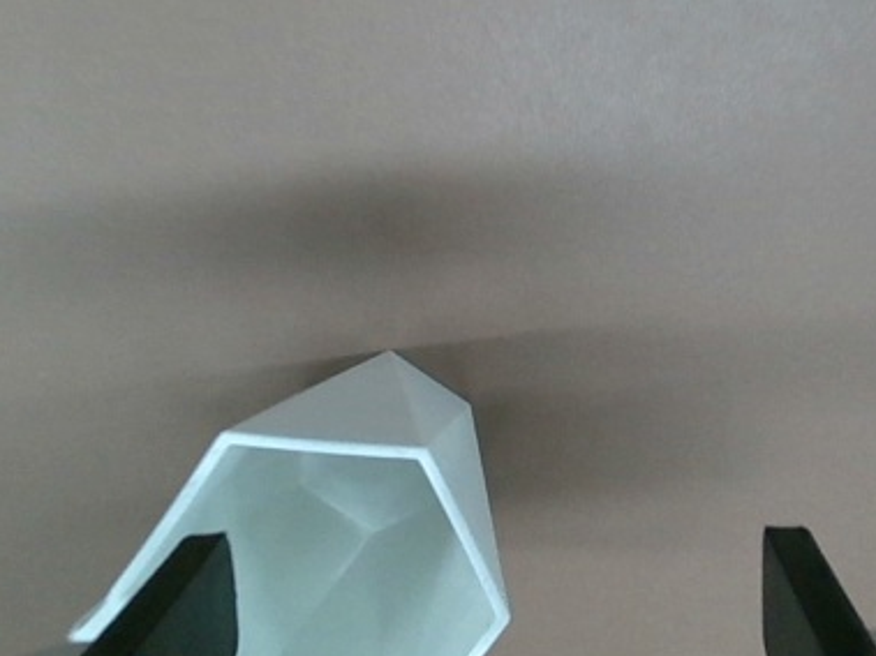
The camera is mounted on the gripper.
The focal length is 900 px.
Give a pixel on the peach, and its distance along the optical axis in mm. Not in view
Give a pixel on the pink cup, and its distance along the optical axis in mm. Not visible
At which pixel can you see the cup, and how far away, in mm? (340, 590), 247 mm
